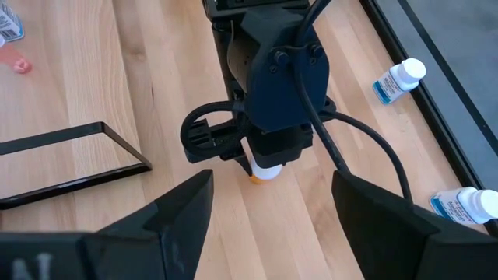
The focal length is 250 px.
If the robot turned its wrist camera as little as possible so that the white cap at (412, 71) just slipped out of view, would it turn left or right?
Left.

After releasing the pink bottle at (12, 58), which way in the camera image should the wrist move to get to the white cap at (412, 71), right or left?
Right.

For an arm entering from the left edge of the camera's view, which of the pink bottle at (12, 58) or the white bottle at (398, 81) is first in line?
The pink bottle.

